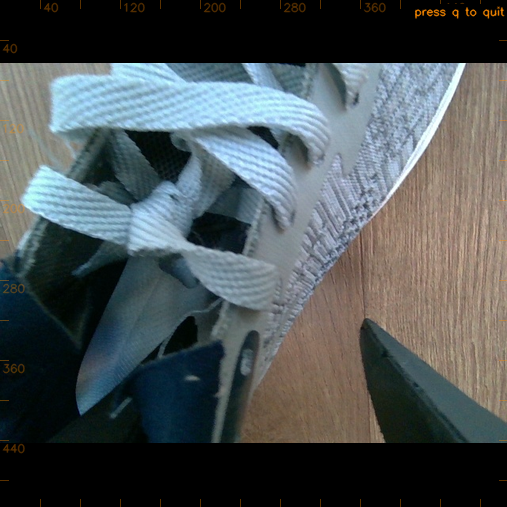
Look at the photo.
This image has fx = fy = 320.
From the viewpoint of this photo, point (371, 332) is 9 cm away.
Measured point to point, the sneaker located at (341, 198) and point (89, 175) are 6 cm apart.
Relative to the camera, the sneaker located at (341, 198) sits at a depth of 8 cm.
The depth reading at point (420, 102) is 8 cm.
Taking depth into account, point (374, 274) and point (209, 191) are 10 cm apart.
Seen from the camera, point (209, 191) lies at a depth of 7 cm.
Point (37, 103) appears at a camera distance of 16 cm.
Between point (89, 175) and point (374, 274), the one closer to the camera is point (89, 175).
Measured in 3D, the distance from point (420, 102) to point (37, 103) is 18 cm.
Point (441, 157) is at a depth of 12 cm.
